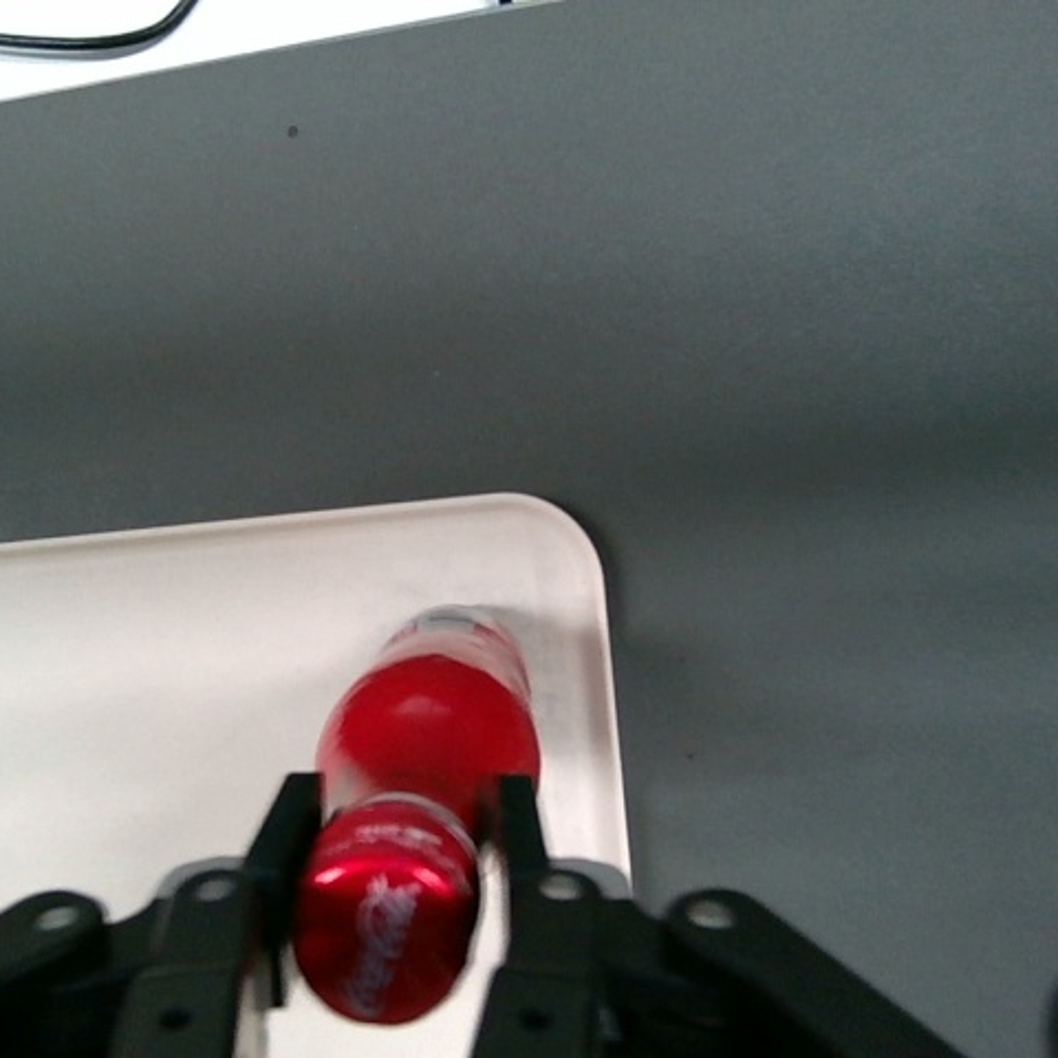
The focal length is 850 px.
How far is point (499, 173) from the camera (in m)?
0.31
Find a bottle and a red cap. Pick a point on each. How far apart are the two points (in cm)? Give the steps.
Bottle: at (430, 726), depth ≈ 15.9 cm
Red cap: at (386, 893), depth ≈ 11.0 cm
Offset across the image ≈ 1.2 cm
Depth offset = 15.9 - 11.0 = 4.9 cm
Straight-line distance = sqrt(offset across the image^2 + depth offset^2) = sqrt(1.2^2 + 4.9^2) = 5.0 cm
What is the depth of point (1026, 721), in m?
0.29
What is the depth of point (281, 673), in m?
0.31
